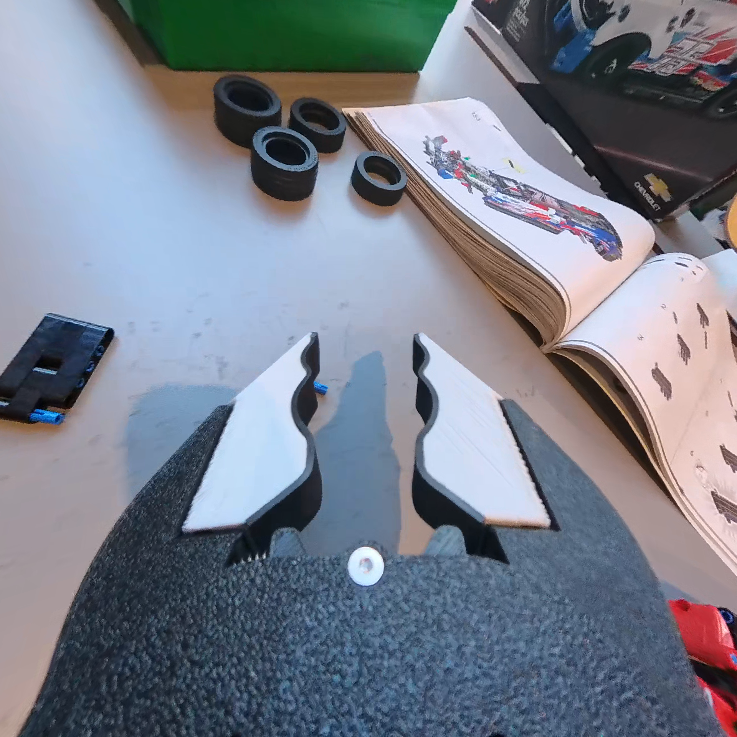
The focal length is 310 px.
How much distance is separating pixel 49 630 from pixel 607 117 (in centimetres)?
65.9

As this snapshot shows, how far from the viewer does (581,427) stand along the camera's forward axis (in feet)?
0.719

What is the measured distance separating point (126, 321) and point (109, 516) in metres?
0.088

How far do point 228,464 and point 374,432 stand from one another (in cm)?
10.4

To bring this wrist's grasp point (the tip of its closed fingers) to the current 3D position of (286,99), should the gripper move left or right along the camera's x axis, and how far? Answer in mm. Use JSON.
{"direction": "left", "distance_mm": 67}

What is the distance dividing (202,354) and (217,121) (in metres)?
0.179

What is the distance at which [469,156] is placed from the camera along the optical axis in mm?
295

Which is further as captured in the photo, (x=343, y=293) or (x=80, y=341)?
(x=343, y=293)

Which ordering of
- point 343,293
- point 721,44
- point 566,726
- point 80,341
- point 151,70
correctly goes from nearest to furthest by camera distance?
point 566,726, point 80,341, point 343,293, point 151,70, point 721,44

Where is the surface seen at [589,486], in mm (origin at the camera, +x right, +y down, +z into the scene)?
(50, 27, 70)

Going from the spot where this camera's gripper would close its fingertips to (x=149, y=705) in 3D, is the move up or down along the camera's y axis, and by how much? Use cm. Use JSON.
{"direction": "down", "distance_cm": 5.5}

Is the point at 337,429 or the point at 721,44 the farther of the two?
the point at 721,44

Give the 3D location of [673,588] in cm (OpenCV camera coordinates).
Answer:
(18.9, 13.6, 19.1)

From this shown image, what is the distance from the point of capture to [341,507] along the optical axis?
0.491 feet

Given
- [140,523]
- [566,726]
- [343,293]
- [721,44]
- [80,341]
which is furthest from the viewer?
[721,44]

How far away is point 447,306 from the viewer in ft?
0.734

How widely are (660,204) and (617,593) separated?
0.515 metres

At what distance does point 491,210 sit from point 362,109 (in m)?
0.156

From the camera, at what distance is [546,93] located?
444mm

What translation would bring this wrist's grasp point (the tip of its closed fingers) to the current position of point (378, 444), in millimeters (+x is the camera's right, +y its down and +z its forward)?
(6, 55, 15)

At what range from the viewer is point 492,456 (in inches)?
3.02

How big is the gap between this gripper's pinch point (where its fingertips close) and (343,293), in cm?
5.9

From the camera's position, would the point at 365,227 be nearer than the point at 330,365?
No

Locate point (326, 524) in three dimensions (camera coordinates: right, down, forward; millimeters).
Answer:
(-20, 73, 145)

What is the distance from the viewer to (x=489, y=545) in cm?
6.2

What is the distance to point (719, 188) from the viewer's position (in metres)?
0.370

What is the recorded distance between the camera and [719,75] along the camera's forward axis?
1.040 ft
